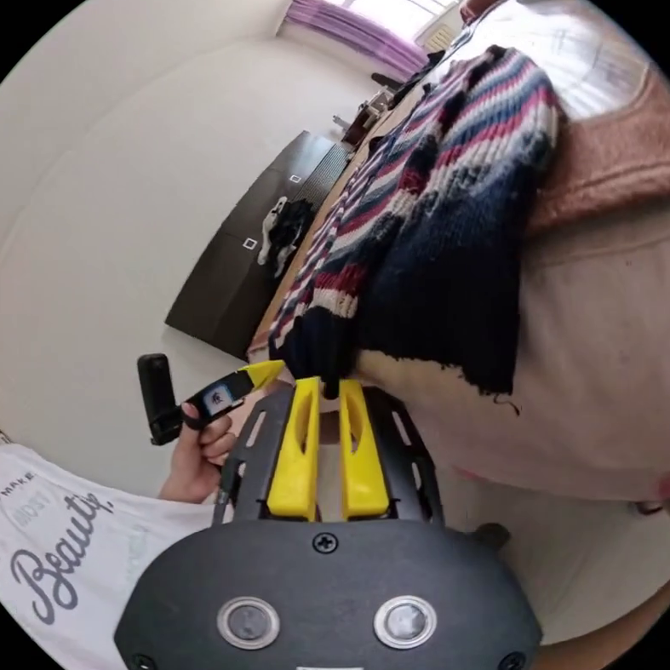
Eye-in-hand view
Operator: Where along the depth axis is the point at (x=327, y=243), counting from the camera?
A. 1.11 m B. 1.74 m C. 0.46 m D. 0.71 m
Robot: C.
Operator: How far is the point at (x=339, y=161) to the point at (x=189, y=208)?
A. 0.51 m B. 0.90 m C. 2.79 m D. 1.59 m
Robot: D.
Operator: what is distance of the point at (x=161, y=277) to the camera
A. 0.80 m B. 1.58 m
Robot: B.
Operator: Give me the depth of the point at (x=189, y=208).
A. 1.70 m B. 2.88 m
Robot: A.
